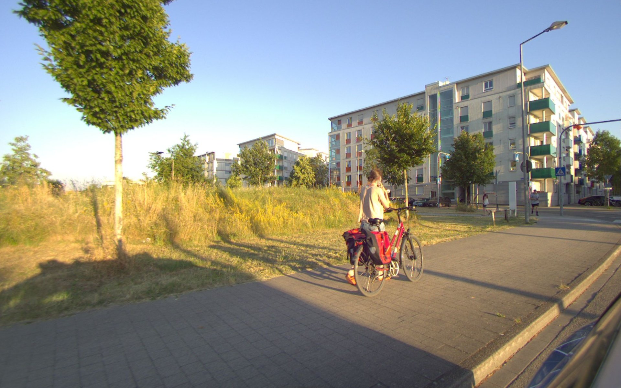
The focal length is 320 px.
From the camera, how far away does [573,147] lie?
180 ft

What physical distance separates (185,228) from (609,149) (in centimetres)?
4956

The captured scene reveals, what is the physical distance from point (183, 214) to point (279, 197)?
5.78m

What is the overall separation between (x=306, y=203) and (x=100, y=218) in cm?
845

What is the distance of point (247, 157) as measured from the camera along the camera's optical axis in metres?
29.7

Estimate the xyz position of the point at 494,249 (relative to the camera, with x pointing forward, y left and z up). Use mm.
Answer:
(7860, -4593, -1383)

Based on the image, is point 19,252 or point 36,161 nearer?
point 19,252

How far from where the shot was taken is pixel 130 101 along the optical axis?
16.7ft

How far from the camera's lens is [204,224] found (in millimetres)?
9356

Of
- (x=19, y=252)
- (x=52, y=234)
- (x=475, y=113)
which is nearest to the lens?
(x=19, y=252)

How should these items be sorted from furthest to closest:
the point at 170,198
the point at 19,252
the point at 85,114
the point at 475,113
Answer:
1. the point at 475,113
2. the point at 170,198
3. the point at 19,252
4. the point at 85,114

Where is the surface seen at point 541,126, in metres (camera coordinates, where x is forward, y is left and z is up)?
(40.29, -29.54, 7.72)

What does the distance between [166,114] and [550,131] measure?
1950 inches

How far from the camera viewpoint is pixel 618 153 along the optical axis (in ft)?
124

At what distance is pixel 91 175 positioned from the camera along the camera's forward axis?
32.1ft

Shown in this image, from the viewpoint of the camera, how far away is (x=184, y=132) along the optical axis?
3458cm

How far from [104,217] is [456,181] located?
85.7 feet

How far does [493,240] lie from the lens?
9.14m

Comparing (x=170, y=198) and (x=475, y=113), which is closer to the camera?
(x=170, y=198)

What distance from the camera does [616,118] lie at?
800 inches

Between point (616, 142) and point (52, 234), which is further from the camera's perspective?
point (616, 142)

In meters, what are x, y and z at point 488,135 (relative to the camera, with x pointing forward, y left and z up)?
(45.44, -25.78, 7.49)

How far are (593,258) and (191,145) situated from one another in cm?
3356
